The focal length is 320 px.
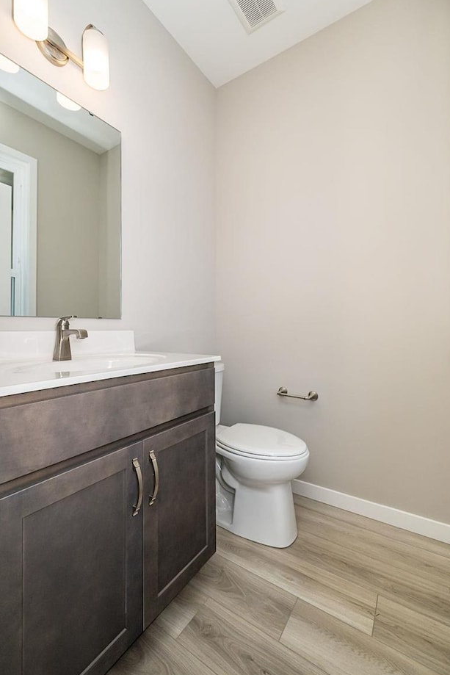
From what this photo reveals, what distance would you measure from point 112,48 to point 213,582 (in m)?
2.30

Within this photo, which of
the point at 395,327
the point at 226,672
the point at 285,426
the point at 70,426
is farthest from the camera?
the point at 285,426

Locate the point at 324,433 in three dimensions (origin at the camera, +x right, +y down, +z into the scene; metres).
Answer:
(0.56, 0.55, 1.80)

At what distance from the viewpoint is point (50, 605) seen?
659 mm

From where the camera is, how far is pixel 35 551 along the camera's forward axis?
635mm

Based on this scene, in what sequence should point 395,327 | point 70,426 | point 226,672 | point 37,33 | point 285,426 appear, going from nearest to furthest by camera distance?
point 70,426
point 226,672
point 37,33
point 395,327
point 285,426

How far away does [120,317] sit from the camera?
4.85ft

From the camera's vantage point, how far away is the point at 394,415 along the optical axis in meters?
1.60

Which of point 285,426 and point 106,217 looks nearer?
point 106,217

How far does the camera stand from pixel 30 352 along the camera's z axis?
3.68 feet

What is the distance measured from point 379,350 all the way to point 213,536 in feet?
3.82

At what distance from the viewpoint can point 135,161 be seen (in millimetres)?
1546

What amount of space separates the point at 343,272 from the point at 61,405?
1.53 meters

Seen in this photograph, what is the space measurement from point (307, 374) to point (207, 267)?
3.12 feet

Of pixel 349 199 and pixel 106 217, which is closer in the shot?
pixel 106 217

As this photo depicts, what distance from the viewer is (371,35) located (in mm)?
1617

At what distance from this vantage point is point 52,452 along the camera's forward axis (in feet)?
2.19

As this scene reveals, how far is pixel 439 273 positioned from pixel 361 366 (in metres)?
0.56

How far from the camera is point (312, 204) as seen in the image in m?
1.81

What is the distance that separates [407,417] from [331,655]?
3.33ft

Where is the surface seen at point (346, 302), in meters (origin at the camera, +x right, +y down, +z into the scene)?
(0.66, -0.19, 1.72)

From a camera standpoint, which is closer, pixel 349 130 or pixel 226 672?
pixel 226 672

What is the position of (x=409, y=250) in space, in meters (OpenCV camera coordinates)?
(0.89, -0.42, 1.54)
